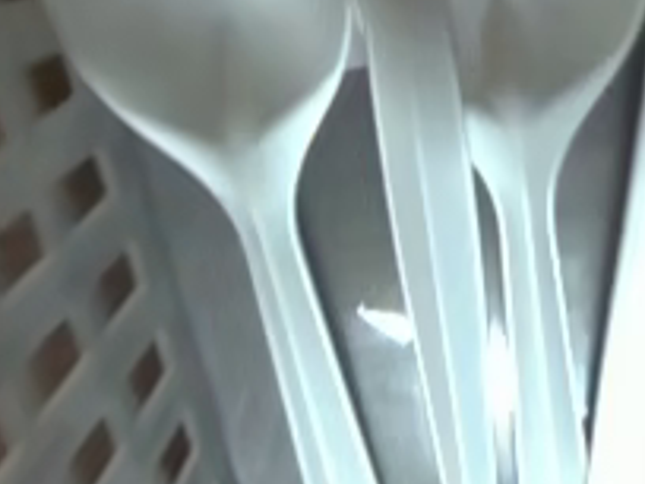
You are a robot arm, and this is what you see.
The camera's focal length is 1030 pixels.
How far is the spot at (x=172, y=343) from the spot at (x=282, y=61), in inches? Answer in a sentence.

The Euclidean distance from the spot at (x=172, y=343) to the spot at (x=282, y=61) measures 1.9 inches.

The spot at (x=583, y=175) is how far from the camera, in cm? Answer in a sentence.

Looking through the camera, the spot at (x=583, y=175) is about 14.3 centimetres away.

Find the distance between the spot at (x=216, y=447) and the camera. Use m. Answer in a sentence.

The z-distance from the camera to the spot at (x=216, y=447) is 0.165 metres.

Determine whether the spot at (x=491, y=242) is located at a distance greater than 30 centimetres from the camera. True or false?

False

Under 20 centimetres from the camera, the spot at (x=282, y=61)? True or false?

True

